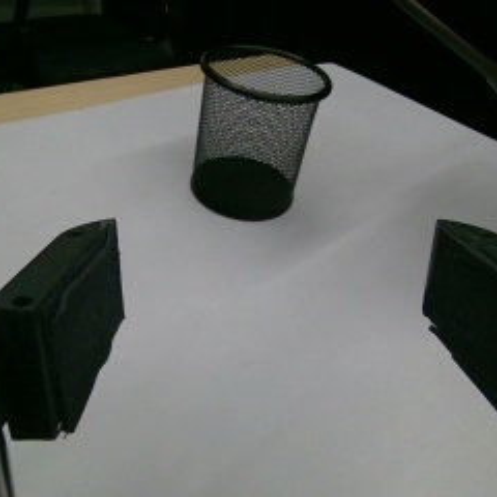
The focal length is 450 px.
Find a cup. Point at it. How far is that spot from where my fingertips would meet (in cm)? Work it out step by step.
Where the fingertips would meet: at (286, 256), depth ≈ 11.2 cm
Cup: at (259, 129), depth ≈ 28.9 cm
Ahead = object depth − fingertip depth = 28.9 − 11.2 = 17.7 cm
Right of the fingertips ≈ -0.1 cm
Down from the fingertips ≈ -7.8 cm
Straight-line distance = √(ahead² + right² + down²) = √(17.7² + (-0.1)² + (-7.8)²) = 19.3 cm
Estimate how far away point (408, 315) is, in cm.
29.2
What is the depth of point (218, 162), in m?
0.313
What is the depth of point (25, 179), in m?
0.331
